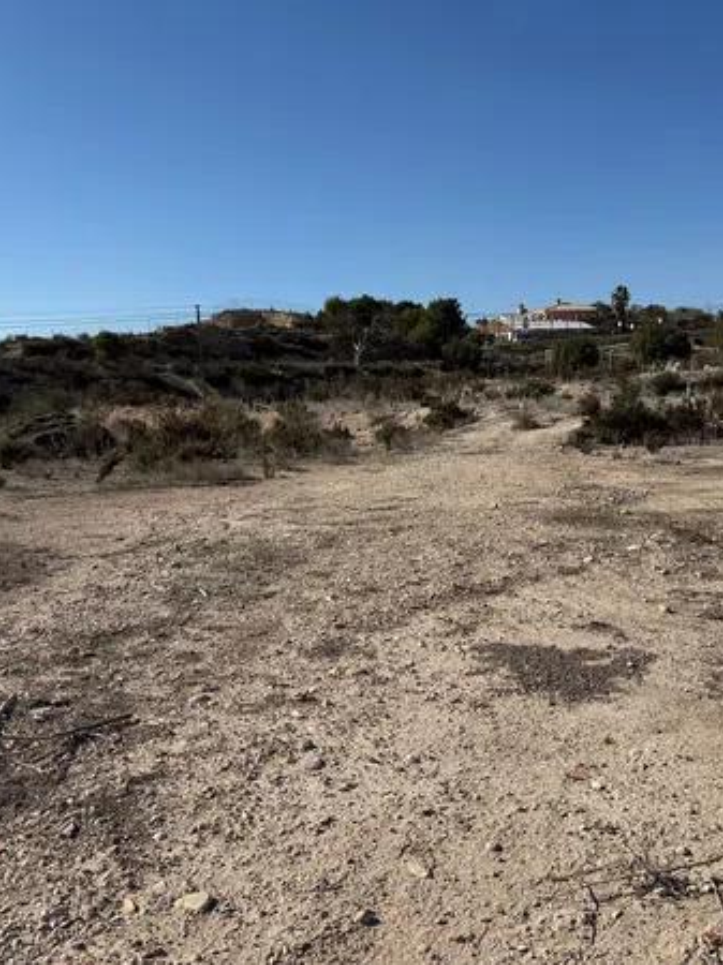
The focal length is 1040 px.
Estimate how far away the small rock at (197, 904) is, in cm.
383.7
